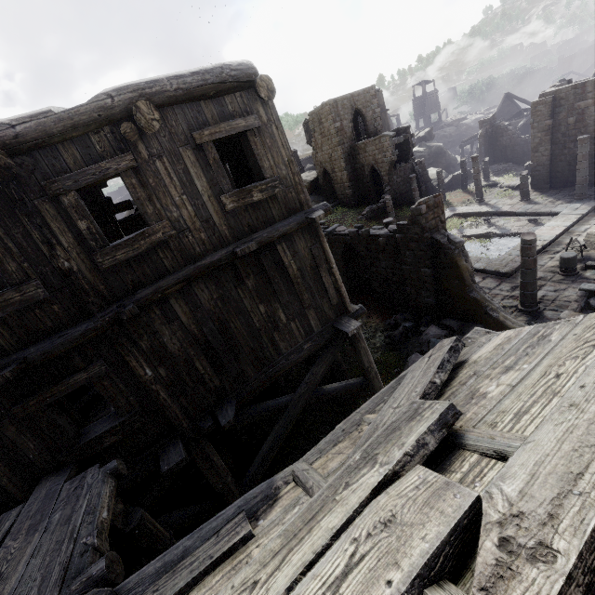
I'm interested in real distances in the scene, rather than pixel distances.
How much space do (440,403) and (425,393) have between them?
2.11 ft

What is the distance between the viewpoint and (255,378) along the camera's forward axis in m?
6.61

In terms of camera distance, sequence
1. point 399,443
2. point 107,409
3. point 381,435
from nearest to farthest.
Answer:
1. point 399,443
2. point 381,435
3. point 107,409

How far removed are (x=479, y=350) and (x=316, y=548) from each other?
2708 millimetres

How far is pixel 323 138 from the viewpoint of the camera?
3225 cm

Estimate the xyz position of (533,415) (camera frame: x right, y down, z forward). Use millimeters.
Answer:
(1468, 732, 1853)

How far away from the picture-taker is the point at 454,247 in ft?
35.5

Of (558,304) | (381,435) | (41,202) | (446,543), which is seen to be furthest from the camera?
(558,304)

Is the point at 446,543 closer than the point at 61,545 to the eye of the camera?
Yes

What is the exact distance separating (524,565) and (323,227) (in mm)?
17642

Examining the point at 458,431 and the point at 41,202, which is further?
the point at 41,202

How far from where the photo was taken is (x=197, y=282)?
5.66 metres

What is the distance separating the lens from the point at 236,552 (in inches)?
88.1

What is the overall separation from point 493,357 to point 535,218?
2334cm

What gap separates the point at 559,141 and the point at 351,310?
84.5 feet

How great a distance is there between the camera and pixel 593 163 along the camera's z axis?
2108 centimetres

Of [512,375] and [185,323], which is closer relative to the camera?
[512,375]

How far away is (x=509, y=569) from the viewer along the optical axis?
103 centimetres

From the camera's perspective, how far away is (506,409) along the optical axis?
2041 millimetres

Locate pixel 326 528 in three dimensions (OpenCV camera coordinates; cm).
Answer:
(17, 130, 168)

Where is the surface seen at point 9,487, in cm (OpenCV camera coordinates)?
(-461, 304, 476)

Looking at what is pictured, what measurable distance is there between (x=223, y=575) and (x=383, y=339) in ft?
40.0

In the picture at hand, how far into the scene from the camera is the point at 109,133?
4660 millimetres
